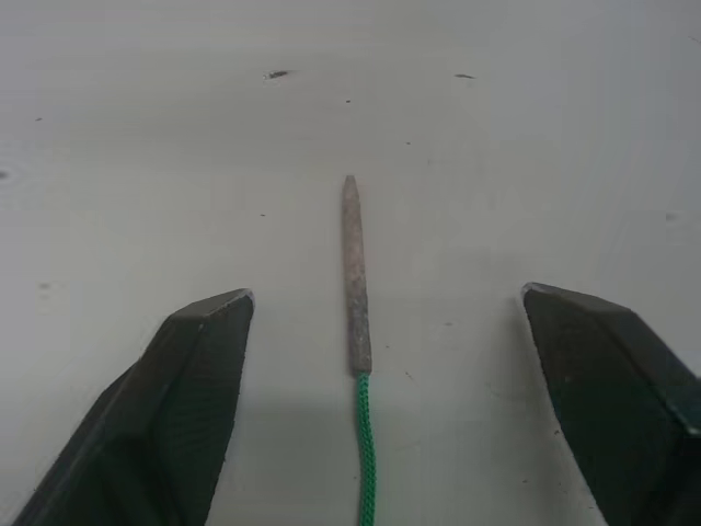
Estimate the camera's range to the surface at x=389, y=317. Measure in cm. Reply in plain English.
Answer:
As far as I can tell, the surface at x=389, y=317 is 10.3 cm from the camera.
Estimate the camera's range to the surface at x=466, y=264. Measure in cm. Reply in plain English.
Answer:
As far as I can tell, the surface at x=466, y=264 is 11.0 cm from the camera.
Estimate the camera's range to the surface at x=509, y=465. Measure in cm. Reply in plain English.
Answer:
As far as I can tell, the surface at x=509, y=465 is 8.8 cm from the camera.
Estimate the camera's range to the surface at x=362, y=270. Measure in cm. Reply in plain English.
Answer:
As far as I can tell, the surface at x=362, y=270 is 10.9 cm from the camera.
Estimate the camera's range to the surface at x=435, y=381. Measure in cm. Reply in plain English.
Answer:
As far as I can tell, the surface at x=435, y=381 is 9.6 cm from the camera.
